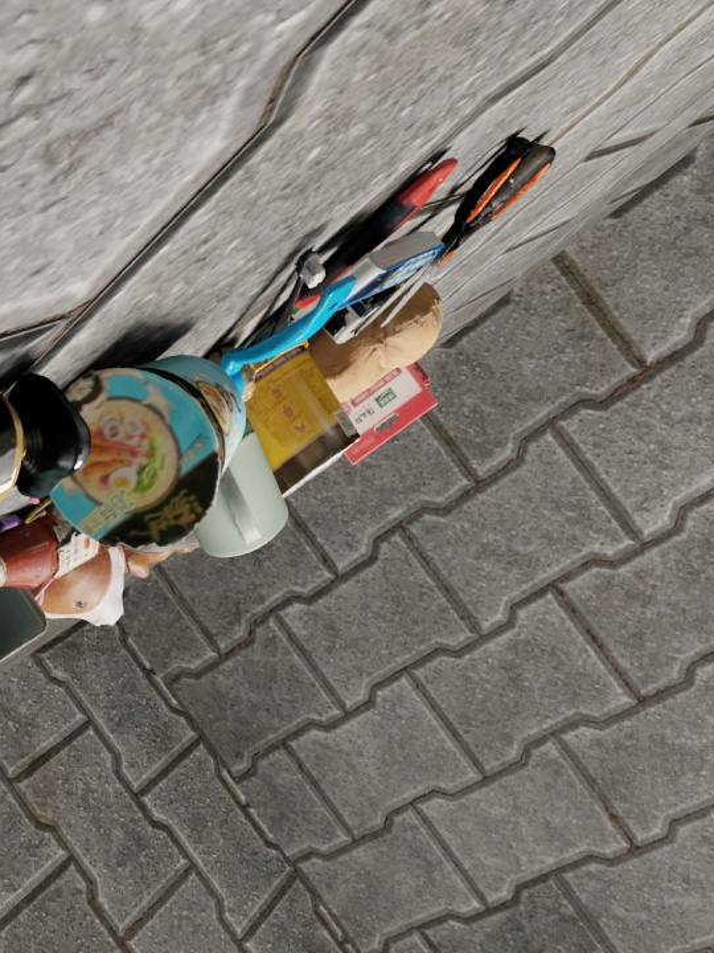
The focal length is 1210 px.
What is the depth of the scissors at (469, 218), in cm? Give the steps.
Edge pixels: (539, 141), (353, 337)
Real span parallel to the image plane ~ 22.3 cm
Span in pixels = sqrt((539 - 353)**2 + (337 - 141)**2) = 270 px
Depth = focal length * real span / span in pixels = 1210 * 22.3 / 270 = 99.9 cm
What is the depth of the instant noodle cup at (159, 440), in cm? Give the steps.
Edge pixels: (63, 392), (243, 392)
Real span parallel to the image plane ~ 11.0 cm
Span in pixels = 243 - 63 = 180 px
Depth = focal length * real span / span in pixels = 1210 * 11.0 / 180 = 73.9 cm
